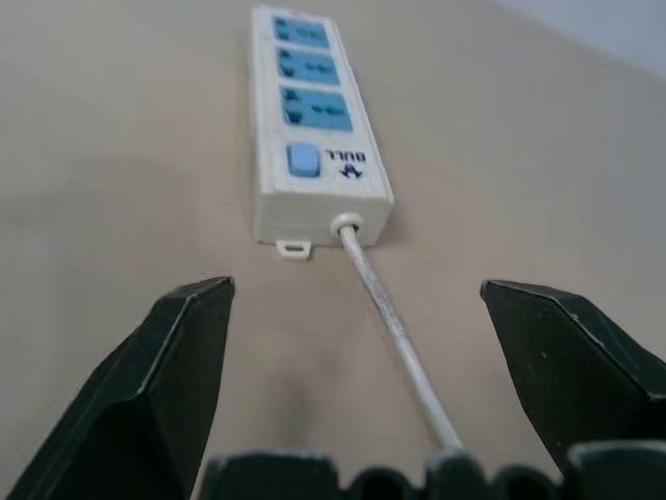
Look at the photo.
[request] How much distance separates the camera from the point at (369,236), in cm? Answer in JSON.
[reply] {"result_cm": 19.2}
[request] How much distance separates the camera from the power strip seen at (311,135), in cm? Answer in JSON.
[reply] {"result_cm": 18.9}
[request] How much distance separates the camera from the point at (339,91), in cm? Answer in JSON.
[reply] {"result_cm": 21.8}
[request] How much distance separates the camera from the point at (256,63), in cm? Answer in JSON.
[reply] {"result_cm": 21.6}
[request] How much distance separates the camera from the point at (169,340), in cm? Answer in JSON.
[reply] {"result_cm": 6.5}
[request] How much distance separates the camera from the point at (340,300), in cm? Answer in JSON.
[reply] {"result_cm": 18.5}
